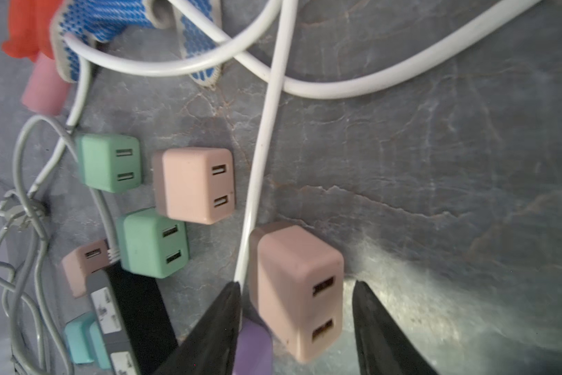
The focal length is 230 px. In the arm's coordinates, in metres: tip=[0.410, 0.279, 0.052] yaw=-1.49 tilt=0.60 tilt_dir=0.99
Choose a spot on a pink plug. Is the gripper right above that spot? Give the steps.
Pink plug: pixel (47, 89)
Going straight down, the gripper lands at: (292, 295)
Offset right in the picture: about -0.244 m
Offset up in the picture: about 0.097 m
Picture right, in the arm's axes = (cos(yaw), sin(yaw)) = (cos(-1.49), sin(-1.49)) = (0.081, -0.997)
Picture up, in the arm's axes = (-sin(yaw), cos(yaw)) = (0.997, 0.081)
Move = offset right * picture right + offset up * picture up = -0.244 * (0.081, -0.997) + 0.097 * (0.997, 0.081) = (0.077, 0.251) m
New position = tip + move = (0.410, 0.279) + (0.077, 0.251) = (0.487, 0.530) m
Distance to move = sqrt(0.077^2 + 0.251^2) = 0.263 m
Lined up (within 0.02 m)? 0.263 >= 0.02, so no
